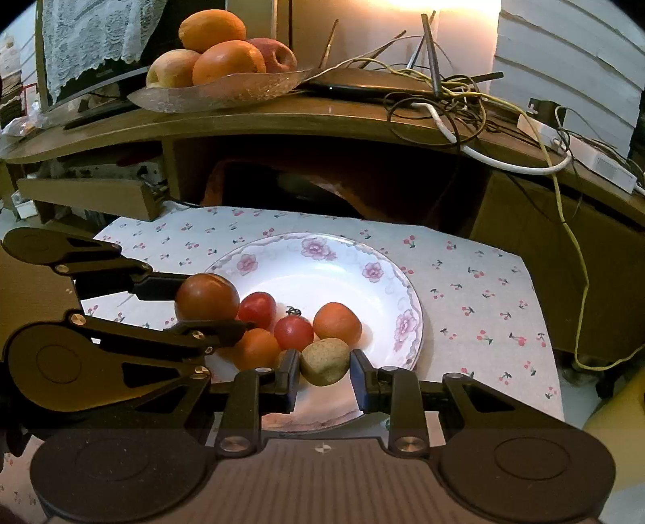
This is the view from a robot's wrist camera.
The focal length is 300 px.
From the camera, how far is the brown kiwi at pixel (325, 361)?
5.8 inches
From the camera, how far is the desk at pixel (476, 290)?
10.6 inches
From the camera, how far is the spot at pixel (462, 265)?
11.5 inches
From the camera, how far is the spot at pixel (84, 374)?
2.9 inches
